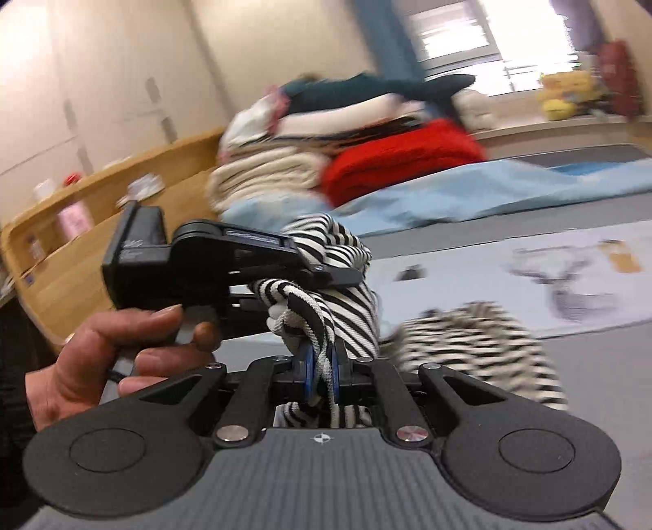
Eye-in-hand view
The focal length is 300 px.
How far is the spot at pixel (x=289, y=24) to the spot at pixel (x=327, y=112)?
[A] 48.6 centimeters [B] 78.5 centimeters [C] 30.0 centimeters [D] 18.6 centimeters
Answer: [B] 78.5 centimeters
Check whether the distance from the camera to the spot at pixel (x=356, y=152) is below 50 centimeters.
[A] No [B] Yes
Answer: [A] No
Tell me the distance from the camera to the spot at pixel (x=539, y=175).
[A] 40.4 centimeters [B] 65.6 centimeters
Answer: [B] 65.6 centimeters
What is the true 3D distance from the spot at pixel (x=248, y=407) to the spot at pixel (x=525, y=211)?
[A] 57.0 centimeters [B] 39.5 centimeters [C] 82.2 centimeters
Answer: [C] 82.2 centimeters
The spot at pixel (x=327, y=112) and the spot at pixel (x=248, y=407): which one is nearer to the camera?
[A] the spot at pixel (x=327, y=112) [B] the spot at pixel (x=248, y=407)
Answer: [B] the spot at pixel (x=248, y=407)
